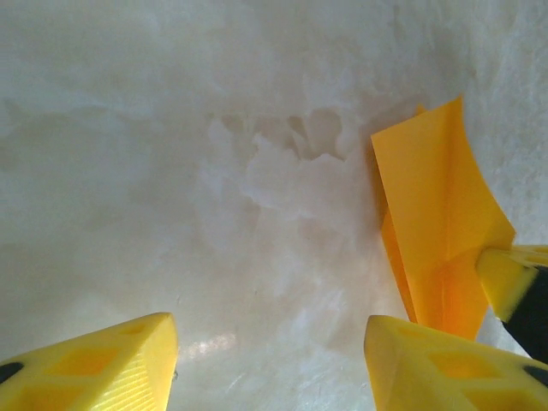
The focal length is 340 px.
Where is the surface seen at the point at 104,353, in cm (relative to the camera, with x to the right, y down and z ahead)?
(-3.5, 3.1, 7.1)

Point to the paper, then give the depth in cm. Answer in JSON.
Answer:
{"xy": [437, 197], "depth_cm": 21.7}

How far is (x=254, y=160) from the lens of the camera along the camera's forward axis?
146 mm

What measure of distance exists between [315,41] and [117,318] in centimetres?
15.1

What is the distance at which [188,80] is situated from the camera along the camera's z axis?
12.5cm

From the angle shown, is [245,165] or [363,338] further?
[363,338]

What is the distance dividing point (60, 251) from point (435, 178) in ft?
0.682

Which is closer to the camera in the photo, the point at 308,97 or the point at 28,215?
the point at 28,215

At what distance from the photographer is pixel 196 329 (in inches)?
5.21

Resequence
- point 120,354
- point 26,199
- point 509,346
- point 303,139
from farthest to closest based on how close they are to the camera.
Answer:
point 509,346, point 303,139, point 26,199, point 120,354

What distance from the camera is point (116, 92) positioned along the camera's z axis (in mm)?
109

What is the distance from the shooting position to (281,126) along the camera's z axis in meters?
0.155

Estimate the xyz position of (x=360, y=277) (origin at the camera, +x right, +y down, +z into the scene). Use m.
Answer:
(0.055, 0.042, 0.202)

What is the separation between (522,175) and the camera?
0.421m

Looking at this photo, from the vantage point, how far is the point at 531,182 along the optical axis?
1.466ft

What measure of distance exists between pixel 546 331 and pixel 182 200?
0.173 m

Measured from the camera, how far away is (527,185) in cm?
43.5

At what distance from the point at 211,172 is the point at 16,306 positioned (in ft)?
0.247
